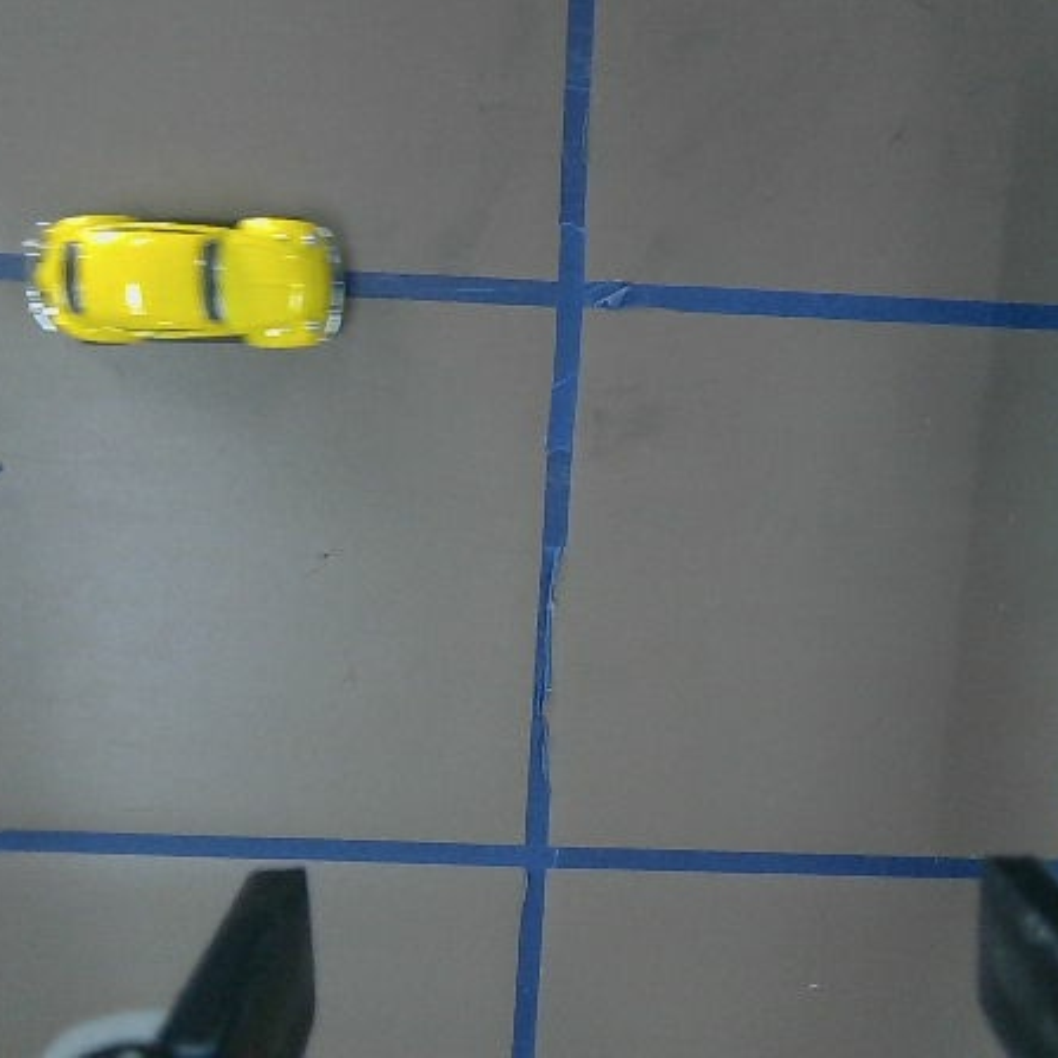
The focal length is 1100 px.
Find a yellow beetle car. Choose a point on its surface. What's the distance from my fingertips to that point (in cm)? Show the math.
Where the fingertips would meet: at (637, 886), depth ~ 16.0 cm
Yellow beetle car: at (117, 278), depth ~ 39.9 cm
Ahead = object depth - fingertip depth = 39.9 - 16.0 = 23.9 cm
Right of the fingertips ~ -17.1 cm
Down from the fingertips ~ -13.5 cm
Distance = sqrt(ahead**2 + right**2 + down**2) = sqrt(23.9**2 + (-17.1)**2 + (-13.5)**2) = 32.3 cm
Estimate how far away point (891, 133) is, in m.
0.424
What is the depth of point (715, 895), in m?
0.484
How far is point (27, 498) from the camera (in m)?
0.442
